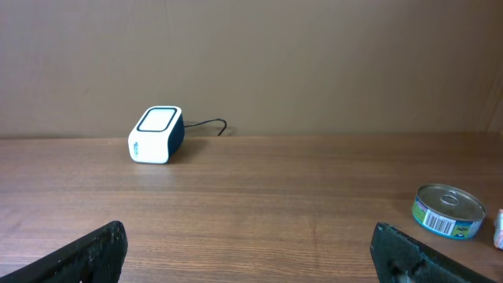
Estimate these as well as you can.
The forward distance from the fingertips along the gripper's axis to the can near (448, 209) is 19 centimeters.
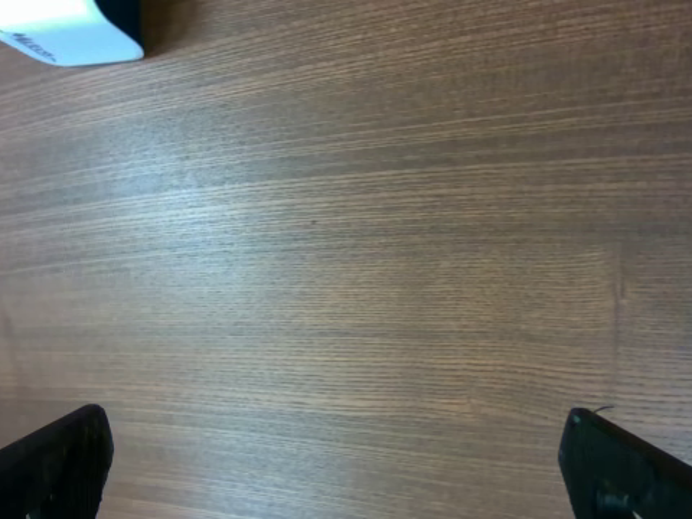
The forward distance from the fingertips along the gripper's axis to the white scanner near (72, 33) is 24 centimeters.
